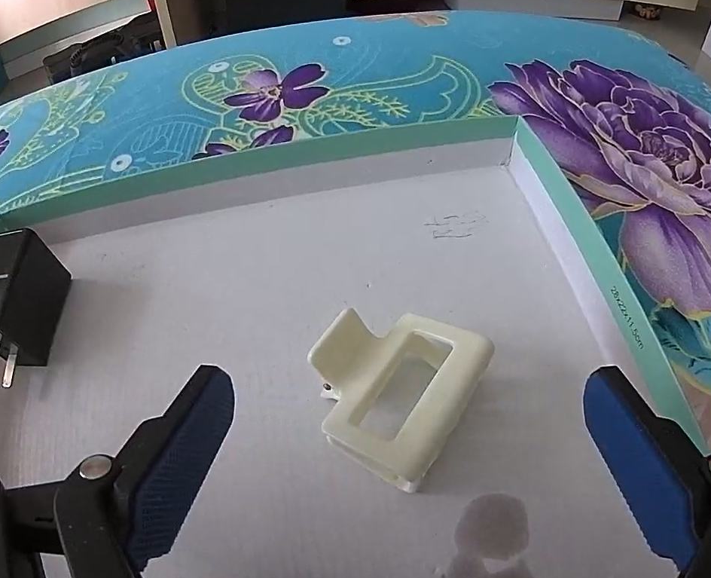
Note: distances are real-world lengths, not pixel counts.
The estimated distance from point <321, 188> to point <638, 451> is 18.4 cm.
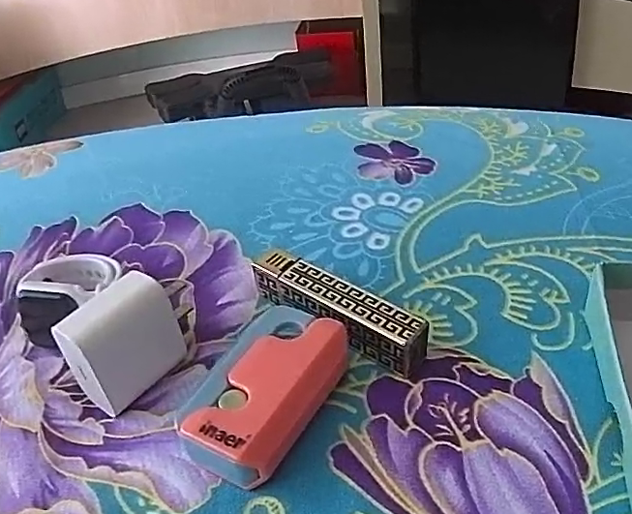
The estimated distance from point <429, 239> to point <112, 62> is 157.2 cm.
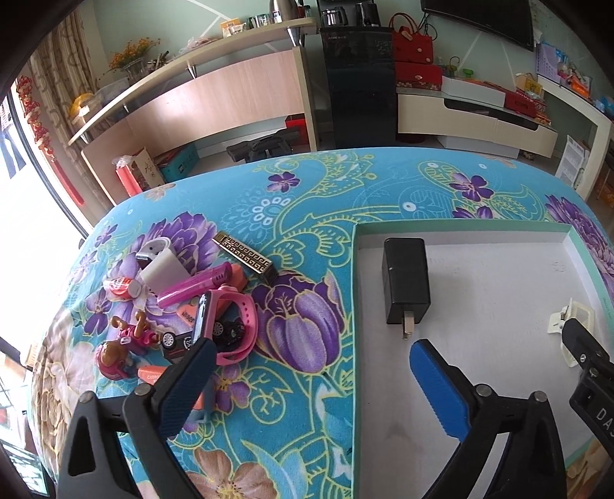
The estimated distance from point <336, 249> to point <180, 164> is 154.8 cm.
